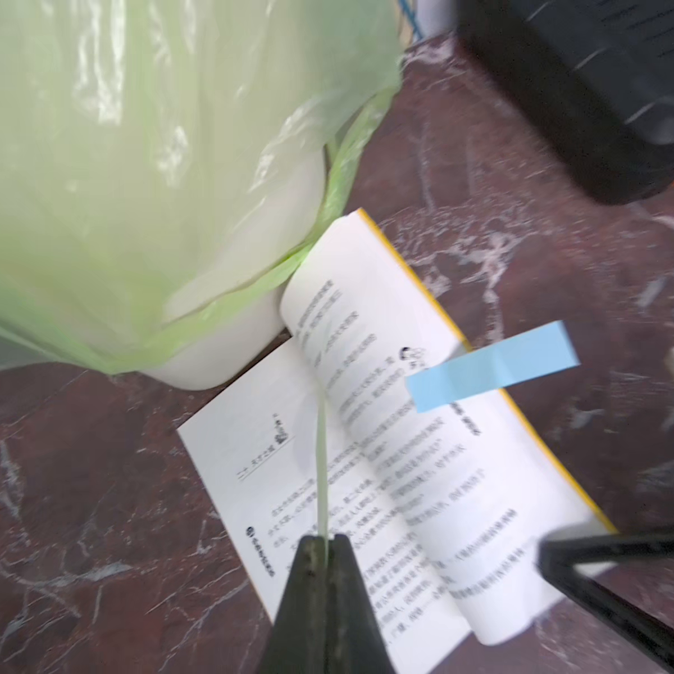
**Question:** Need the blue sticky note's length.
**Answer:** 3.0 inches.

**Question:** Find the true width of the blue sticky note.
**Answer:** 0.8 inches.

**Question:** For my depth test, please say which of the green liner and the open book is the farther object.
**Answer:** The open book.

